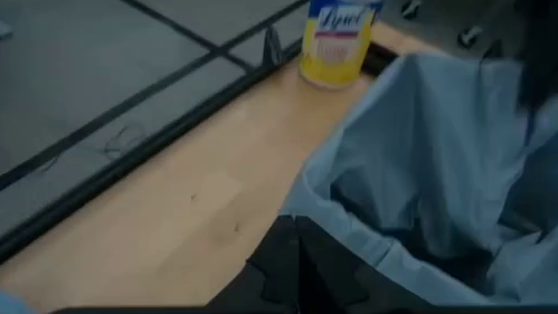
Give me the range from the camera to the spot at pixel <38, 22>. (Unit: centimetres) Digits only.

221.8

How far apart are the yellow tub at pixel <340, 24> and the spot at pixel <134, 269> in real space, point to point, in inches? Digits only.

17.3

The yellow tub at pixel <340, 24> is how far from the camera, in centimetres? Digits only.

54.8

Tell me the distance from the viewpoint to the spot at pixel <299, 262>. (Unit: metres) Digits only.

0.078

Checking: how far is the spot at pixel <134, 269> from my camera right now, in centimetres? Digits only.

39.9

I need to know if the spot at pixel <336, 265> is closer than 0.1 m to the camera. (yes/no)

Yes.

